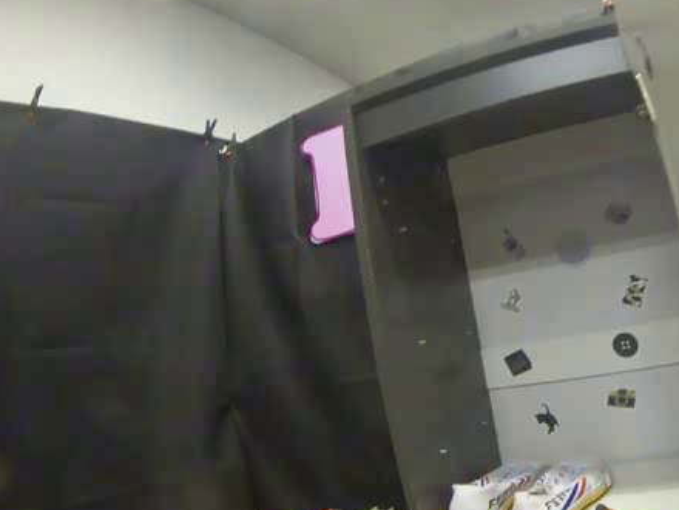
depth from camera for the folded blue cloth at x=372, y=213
No folded blue cloth visible.
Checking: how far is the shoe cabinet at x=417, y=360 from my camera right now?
Approximately 59.1 cm.
